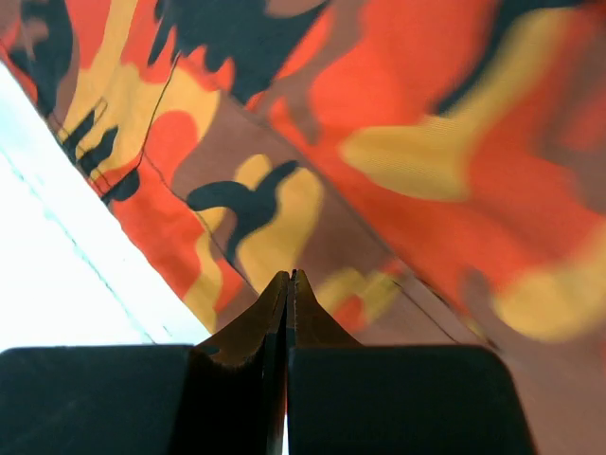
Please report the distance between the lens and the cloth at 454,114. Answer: 15.6 cm
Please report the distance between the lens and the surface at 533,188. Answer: 14.7 cm
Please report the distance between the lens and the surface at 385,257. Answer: 18.0 cm
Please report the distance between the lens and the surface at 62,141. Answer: 27.5 cm
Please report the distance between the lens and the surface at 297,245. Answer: 19.5 cm
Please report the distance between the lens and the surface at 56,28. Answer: 26.0 cm
